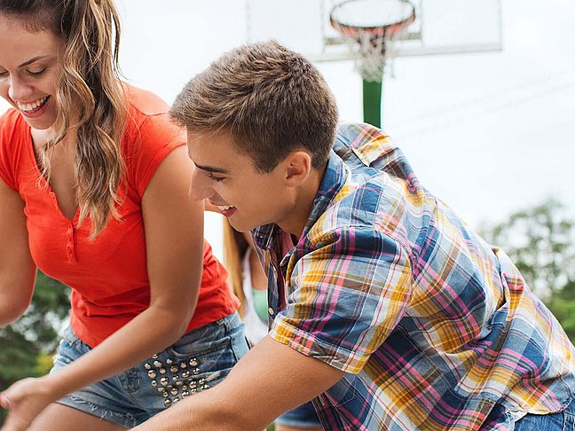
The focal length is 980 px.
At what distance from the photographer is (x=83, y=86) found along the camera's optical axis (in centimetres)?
232

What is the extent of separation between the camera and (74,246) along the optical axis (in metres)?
2.50

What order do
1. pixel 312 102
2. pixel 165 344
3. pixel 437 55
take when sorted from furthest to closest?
pixel 437 55
pixel 165 344
pixel 312 102

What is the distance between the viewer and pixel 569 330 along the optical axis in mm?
41736

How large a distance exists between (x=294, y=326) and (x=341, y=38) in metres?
7.07

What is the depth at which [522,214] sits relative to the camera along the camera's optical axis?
160 feet

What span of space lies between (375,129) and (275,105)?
39 cm

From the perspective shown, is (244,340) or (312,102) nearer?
(312,102)

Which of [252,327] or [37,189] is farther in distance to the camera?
[252,327]

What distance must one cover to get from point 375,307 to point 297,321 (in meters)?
0.15

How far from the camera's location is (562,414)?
7.32 feet

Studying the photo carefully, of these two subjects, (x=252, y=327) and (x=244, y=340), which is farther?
(x=252, y=327)

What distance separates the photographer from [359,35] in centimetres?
858

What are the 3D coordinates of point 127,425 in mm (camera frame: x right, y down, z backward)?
(-446, 588, -2704)

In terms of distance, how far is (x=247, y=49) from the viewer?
2.11 metres

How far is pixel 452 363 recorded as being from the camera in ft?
7.07

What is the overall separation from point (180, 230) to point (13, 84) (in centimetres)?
54

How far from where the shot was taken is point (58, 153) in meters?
2.47

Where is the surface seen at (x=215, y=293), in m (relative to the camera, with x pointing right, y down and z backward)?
(-0.20, 0.22, -2.70)

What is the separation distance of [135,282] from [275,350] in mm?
779

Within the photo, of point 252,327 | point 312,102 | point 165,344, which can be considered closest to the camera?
point 312,102

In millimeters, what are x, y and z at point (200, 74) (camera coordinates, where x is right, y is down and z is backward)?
(-184, -299, -2105)

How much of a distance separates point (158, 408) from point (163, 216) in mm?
584
